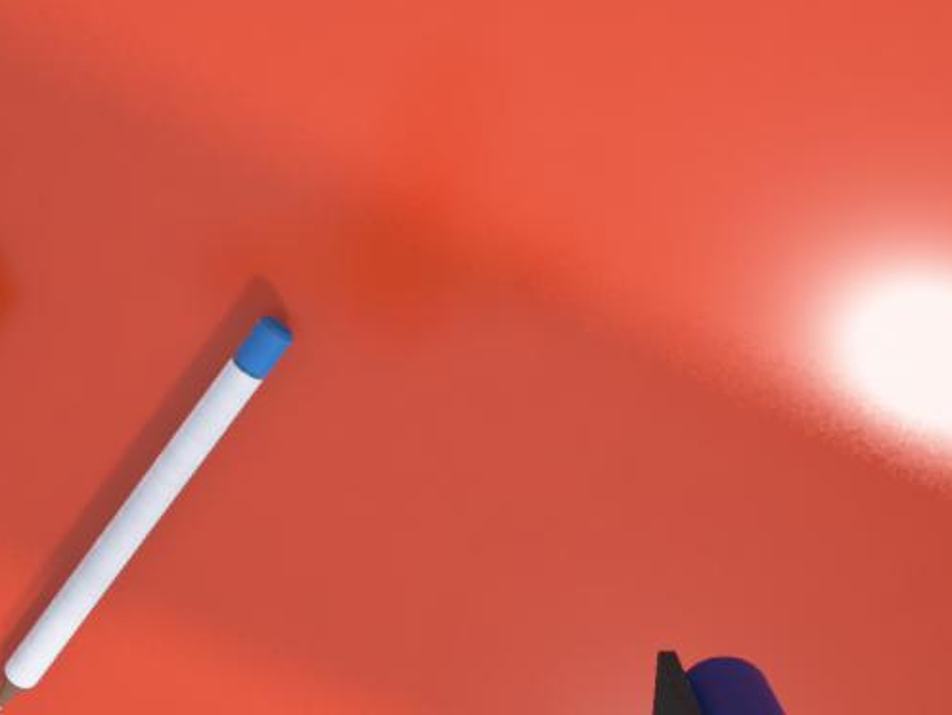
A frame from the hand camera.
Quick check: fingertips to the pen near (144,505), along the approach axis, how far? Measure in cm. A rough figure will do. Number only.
10
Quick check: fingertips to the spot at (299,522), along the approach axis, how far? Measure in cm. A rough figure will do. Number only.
11
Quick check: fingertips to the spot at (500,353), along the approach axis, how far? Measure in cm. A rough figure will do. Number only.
11
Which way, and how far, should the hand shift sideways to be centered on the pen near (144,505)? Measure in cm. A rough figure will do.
left 4
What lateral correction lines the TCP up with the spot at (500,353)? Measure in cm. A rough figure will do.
right 4
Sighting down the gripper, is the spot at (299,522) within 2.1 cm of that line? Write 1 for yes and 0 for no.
0
